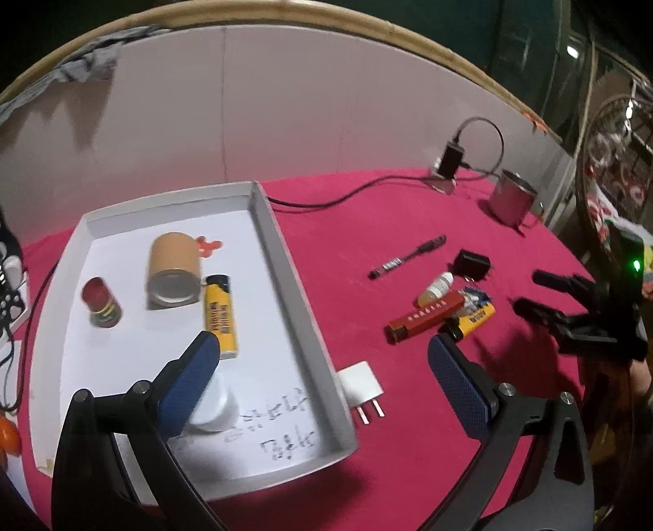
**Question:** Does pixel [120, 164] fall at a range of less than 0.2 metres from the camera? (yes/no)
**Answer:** no

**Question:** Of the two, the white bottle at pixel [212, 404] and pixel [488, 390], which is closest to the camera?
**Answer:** pixel [488, 390]

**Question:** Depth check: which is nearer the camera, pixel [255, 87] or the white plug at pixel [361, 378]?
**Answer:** white plug at pixel [361, 378]

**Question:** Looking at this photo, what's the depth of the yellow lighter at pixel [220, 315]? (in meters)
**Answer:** 0.189

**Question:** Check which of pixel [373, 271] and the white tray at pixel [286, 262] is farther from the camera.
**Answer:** pixel [373, 271]

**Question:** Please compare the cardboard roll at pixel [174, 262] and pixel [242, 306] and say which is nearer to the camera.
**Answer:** cardboard roll at pixel [174, 262]

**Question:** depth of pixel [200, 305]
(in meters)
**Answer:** 0.206

